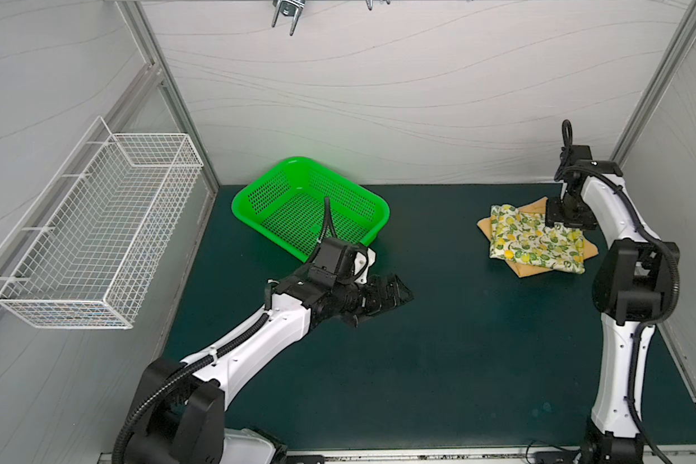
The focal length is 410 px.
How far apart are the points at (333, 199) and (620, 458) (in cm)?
87.1
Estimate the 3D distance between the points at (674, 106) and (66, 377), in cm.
137.5
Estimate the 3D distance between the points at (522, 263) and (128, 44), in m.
1.031
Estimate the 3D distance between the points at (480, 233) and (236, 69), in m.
0.746
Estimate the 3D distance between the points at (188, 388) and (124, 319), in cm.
21.4
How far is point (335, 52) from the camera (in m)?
0.953
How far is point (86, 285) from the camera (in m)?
0.655
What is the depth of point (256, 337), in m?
0.513
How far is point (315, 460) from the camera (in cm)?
76.5
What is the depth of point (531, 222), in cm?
111.2
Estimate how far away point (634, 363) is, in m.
0.643
